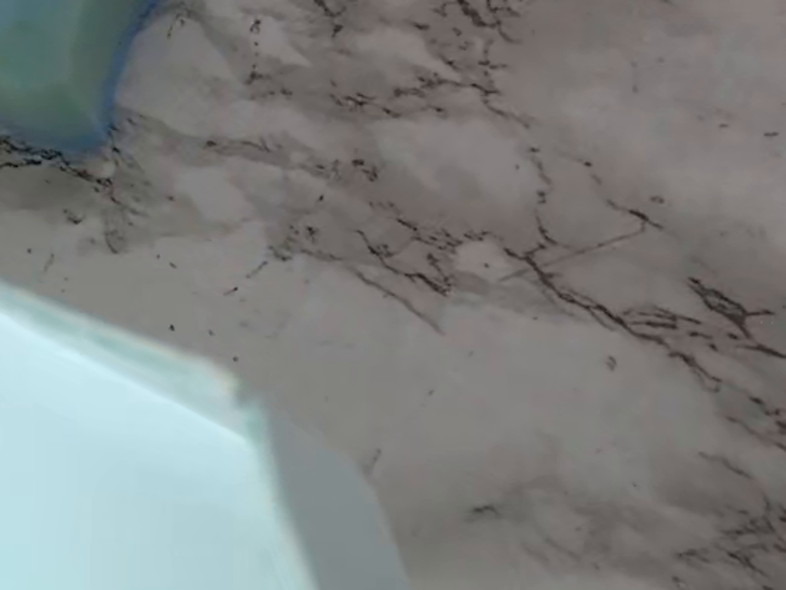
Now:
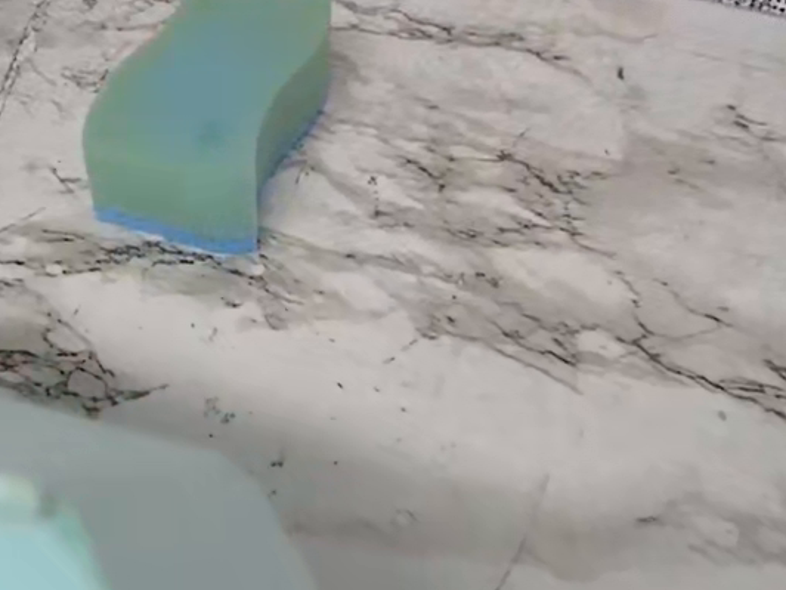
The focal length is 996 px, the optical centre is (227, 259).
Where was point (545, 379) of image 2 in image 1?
[405, 313]
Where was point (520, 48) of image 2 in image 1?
out of view
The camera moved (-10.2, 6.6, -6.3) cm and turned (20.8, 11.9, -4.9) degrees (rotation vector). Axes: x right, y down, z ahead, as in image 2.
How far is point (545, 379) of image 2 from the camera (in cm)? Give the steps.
Match in image 1: (405, 313)
Lens distortion: small, but non-square pixels can throw off triangulation
Depth by eye ≈ 28.4 cm
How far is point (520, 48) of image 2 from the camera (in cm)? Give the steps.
Match in image 1: out of view, so can't triangulate
Depth by eye ≈ 40.0 cm
